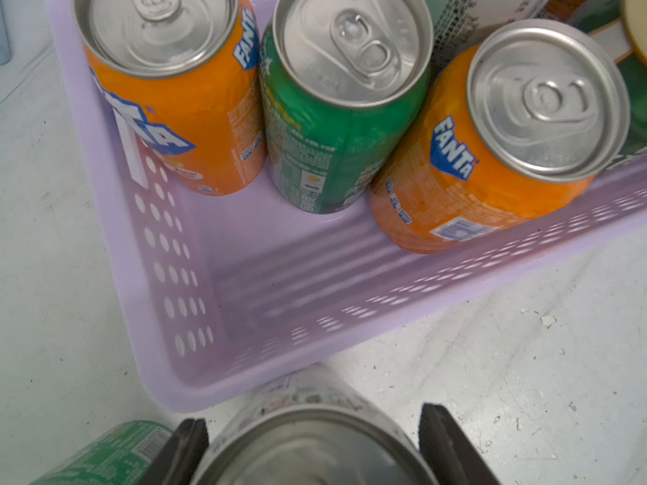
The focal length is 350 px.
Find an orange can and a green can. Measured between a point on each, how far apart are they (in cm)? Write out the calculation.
Orange can: pixel (162, 5), depth ~ 11.2 cm
Green can: pixel (345, 49), depth ~ 11.2 cm
Difference in the image plane ~ 6.0 cm
Depth difference = 11.2 - 11.2 = 0.0 cm
Total distance = sqrt(difference in the image plane**2 + depth difference**2) = sqrt(6.0**2 + 0.0**2) = 6.0 cm
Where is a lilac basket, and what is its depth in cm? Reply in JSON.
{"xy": [251, 285], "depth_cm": 20.8}
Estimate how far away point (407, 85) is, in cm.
11.0
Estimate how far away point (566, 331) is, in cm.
21.3
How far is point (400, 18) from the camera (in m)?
0.114
